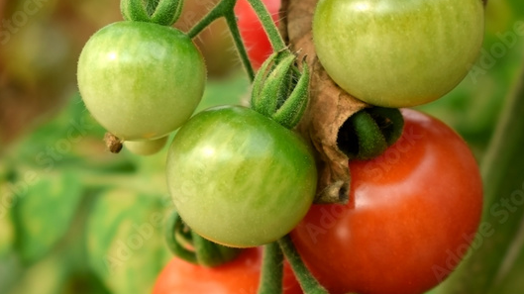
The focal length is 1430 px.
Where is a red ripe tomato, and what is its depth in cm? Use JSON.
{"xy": [397, 217], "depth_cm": 26.7}
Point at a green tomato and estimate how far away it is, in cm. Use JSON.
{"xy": [400, 29], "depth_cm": 24.5}
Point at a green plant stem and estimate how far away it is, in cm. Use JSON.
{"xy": [511, 148], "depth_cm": 31.6}
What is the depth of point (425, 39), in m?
0.245
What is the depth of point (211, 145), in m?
0.247
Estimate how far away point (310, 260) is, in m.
0.274
